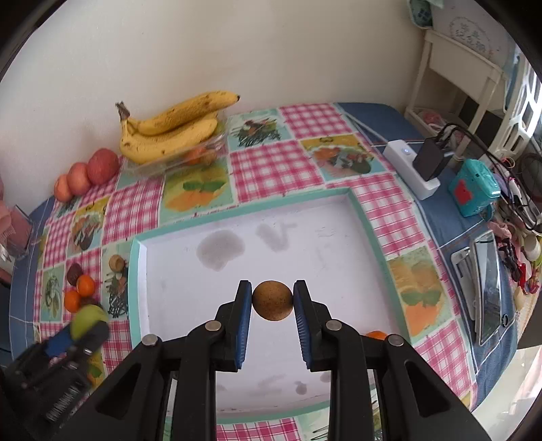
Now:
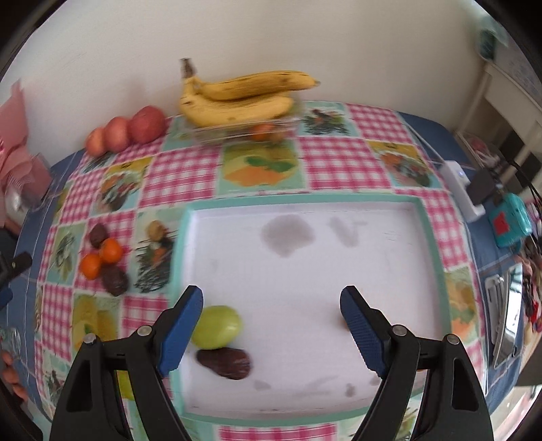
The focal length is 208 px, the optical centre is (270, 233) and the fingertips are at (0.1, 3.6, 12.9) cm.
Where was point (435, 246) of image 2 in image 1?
[373, 234]
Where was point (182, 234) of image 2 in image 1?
[131, 264]
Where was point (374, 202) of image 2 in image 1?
[301, 202]
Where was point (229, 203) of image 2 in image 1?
[168, 229]
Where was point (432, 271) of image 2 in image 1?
[375, 260]
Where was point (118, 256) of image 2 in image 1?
[92, 290]
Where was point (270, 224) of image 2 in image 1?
[204, 242]
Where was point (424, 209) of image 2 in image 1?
[357, 199]
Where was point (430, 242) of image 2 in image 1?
[367, 231]
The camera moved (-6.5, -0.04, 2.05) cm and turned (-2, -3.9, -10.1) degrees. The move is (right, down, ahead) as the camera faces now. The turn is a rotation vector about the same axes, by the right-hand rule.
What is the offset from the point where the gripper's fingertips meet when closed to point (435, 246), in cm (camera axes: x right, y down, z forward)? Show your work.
In image 1: (373, 234)
Lens distortion: too large to triangulate
Depth: about 18.9 cm
Right of the camera: about 19.6 cm
Down from the camera: about 1.6 cm
Offset = (right, down, depth) - fingertips = (19.6, 1.6, 18.9) - (0.1, 3.6, 12.9) = (19.5, -2.0, 6.0) cm
Is that point where the fingertips would close? no
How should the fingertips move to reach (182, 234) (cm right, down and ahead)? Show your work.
In image 1: (131, 264)
Lens distortion: too large to triangulate
Depth: about 21.1 cm
Right of the camera: about -9.5 cm
Down from the camera: about 0.1 cm
Offset = (right, down, depth) - fingertips = (-9.5, 0.1, 21.1) - (0.1, 3.6, 12.9) = (-9.6, -3.5, 8.2) cm
Is that point where the fingertips would close? no
